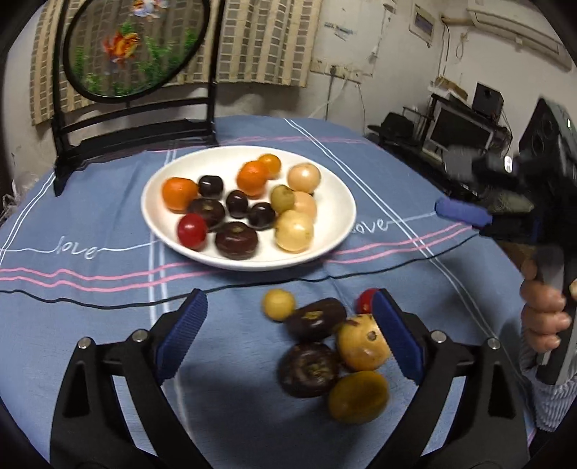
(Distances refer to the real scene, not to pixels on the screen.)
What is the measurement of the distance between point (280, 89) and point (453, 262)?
1.078 meters

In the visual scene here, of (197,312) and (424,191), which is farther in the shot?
(424,191)

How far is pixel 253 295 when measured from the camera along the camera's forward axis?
0.182m

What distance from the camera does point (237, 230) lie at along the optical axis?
0.196 meters

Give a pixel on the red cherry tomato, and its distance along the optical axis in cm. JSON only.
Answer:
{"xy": [365, 301], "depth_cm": 17.0}

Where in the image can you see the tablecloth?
(90, 325)

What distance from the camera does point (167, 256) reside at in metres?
0.192

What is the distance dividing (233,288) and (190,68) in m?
0.981

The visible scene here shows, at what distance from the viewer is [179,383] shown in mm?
113

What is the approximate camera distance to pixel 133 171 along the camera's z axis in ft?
0.987

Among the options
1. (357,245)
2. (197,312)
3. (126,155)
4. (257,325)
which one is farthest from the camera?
(126,155)

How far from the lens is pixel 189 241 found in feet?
0.591

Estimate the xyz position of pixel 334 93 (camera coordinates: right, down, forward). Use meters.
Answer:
(0.259, -0.761, 1.062)

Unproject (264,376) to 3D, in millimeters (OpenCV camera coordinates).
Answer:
(-17, 103, 130)

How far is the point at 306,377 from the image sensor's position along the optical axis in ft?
0.389

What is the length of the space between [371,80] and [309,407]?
1.486 m

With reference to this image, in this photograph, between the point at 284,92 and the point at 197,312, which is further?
the point at 284,92

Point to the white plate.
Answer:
(335,231)

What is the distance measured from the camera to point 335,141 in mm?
484

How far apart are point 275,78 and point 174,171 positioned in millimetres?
777
